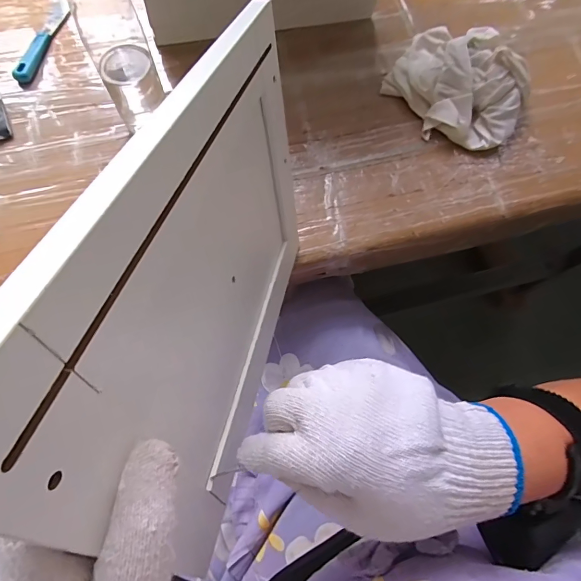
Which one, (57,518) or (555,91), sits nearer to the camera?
(57,518)

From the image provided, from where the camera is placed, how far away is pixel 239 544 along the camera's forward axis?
0.36 m

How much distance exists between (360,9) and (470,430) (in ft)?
1.82

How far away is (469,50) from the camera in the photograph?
45.2 cm

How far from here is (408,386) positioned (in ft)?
0.67

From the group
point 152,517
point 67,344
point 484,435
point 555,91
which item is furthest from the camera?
point 555,91

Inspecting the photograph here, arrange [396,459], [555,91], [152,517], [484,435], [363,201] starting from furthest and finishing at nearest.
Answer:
1. [555,91]
2. [363,201]
3. [484,435]
4. [396,459]
5. [152,517]

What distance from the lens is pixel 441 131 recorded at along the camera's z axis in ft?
1.50

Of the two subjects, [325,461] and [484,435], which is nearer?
[325,461]

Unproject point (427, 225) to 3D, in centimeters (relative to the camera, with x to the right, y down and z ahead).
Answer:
(15.2, -7.3, 42.7)

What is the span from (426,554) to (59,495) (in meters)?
0.22

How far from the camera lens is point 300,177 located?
43.9 centimetres

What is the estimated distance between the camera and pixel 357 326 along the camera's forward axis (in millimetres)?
480

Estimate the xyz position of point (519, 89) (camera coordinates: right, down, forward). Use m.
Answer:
(0.269, -0.237, 0.450)

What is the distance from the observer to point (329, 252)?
41.0 cm

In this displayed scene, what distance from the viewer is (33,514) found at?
99 millimetres

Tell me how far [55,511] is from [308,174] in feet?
1.31

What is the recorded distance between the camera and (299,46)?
0.51 m

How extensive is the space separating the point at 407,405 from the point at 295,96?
1.338 ft

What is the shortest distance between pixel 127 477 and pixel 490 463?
16.8 centimetres

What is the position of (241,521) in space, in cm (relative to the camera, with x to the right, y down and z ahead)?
(-4.7, 22.1, 37.1)

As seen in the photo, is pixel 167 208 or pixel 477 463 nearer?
pixel 167 208
